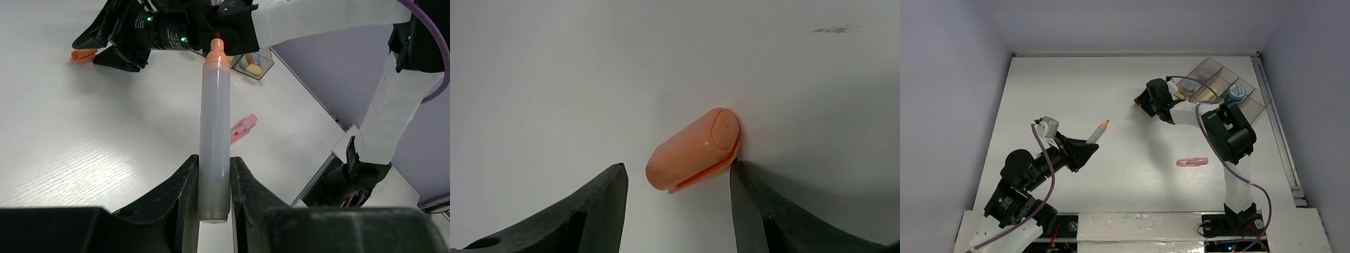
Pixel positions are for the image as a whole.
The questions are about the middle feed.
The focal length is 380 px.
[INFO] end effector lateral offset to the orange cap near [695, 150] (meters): right: 0.006
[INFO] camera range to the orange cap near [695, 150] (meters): 0.140
